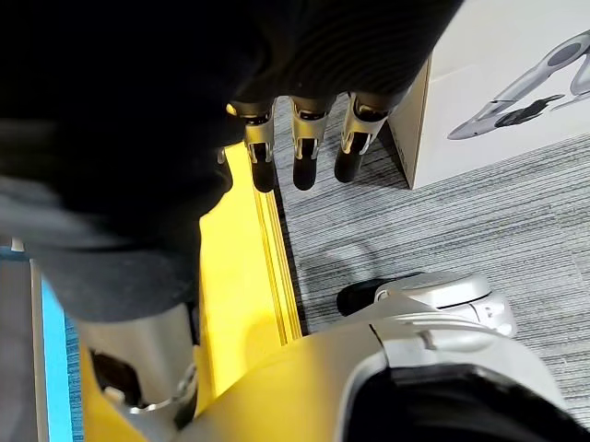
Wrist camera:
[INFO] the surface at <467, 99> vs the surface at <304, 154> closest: surface at <304, 154>
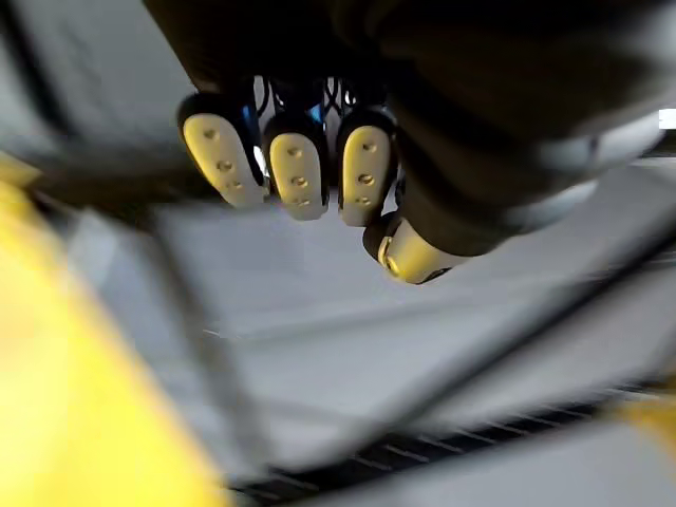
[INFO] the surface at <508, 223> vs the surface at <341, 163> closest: surface at <508, 223>
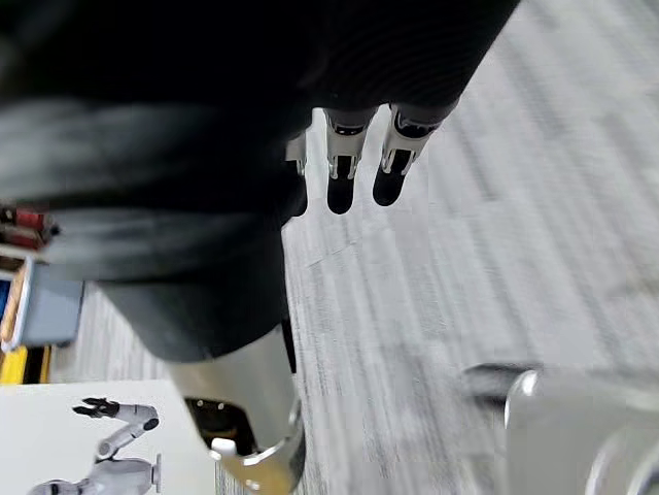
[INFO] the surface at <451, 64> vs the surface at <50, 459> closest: surface at <451, 64>
